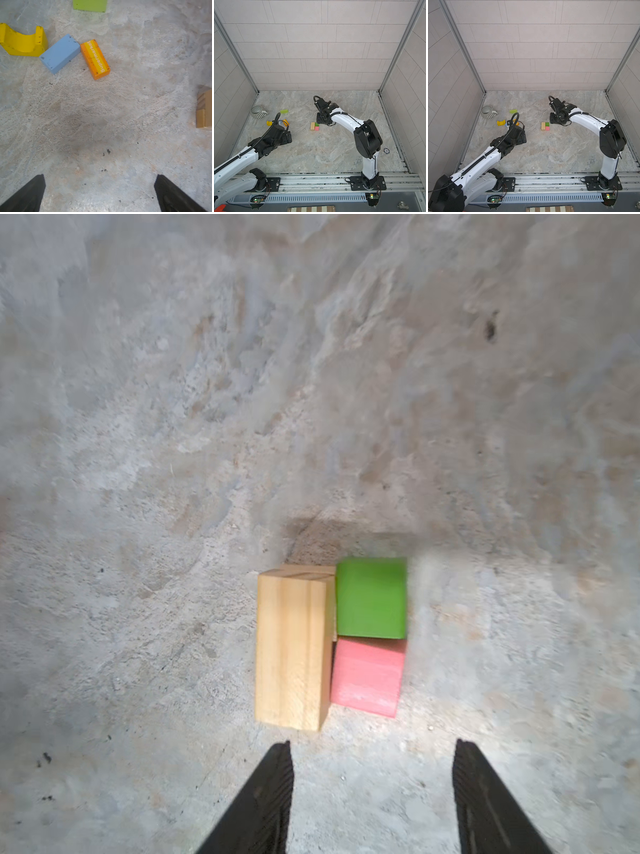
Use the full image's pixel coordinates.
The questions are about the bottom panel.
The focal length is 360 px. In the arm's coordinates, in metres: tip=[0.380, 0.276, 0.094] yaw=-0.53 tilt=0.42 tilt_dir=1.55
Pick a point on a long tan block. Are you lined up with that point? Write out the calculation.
Long tan block: at (290, 651)
Going straight down, the gripper lands at: (397, 668)
Offset right in the picture: about -0.042 m
Offset up in the picture: about 0.010 m
Picture right, in the arm's axes = (cos(yaw), sin(yaw)) = (cos(-0.53), sin(-0.53)) = (0.863, -0.506)
Picture up, in the arm's axes = (-sin(yaw), cos(yaw)) = (0.506, 0.863)
Move = offset right * picture right + offset up * picture up = -0.042 * (0.863, -0.506) + 0.010 * (0.506, 0.863) = (-0.031, 0.030) m
New position = tip + move = (0.380, 0.276) + (-0.031, 0.030) = (0.349, 0.306) m
Distance to move = sqrt((-0.031)^2 + 0.030^2) = 0.043 m
Lined up (within 0.02 m)? 0.043 >= 0.02, so no
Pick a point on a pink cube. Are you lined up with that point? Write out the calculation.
Pink cube: at (367, 675)
Going straight down, the gripper lands at: (397, 668)
Offset right in the picture: about -0.013 m
Offset up in the picture: about -0.004 m
Picture right, in the arm's axes = (cos(yaw), sin(yaw)) = (cos(-0.53), sin(-0.53)) = (0.863, -0.506)
Picture up, in the arm's axes = (-sin(yaw), cos(yaw)) = (0.506, 0.863)
Move = offset right * picture right + offset up * picture up = -0.013 * (0.863, -0.506) + (-0.004) * (0.506, 0.863) = (-0.013, 0.003) m
New position = tip + move = (0.380, 0.276) + (-0.013, 0.003) = (0.367, 0.279) m
Distance to move = sqrt((-0.013)^2 + 0.003^2) = 0.013 m
Lined up (within 0.02 m)? 0.013 < 0.02, so yes
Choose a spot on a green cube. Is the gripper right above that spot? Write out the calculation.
Green cube: at (372, 596)
Going straight down, the gripper lands at: (397, 668)
Offset right in the picture: about -0.010 m
Offset up in the picture: about 0.030 m
Picture right, in the arm's axes = (cos(yaw), sin(yaw)) = (cos(-0.53), sin(-0.53)) = (0.863, -0.506)
Picture up, in the arm's axes = (-sin(yaw), cos(yaw)) = (0.506, 0.863)
Move = offset right * picture right + offset up * picture up = -0.010 * (0.863, -0.506) + 0.030 * (0.506, 0.863) = (0.007, 0.031) m
New position = tip + move = (0.380, 0.276) + (0.007, 0.031) = (0.387, 0.307) m
Distance to move = sqrt(0.007^2 + 0.031^2) = 0.032 m
Lined up (within 0.02 m)? 0.032 >= 0.02, so no
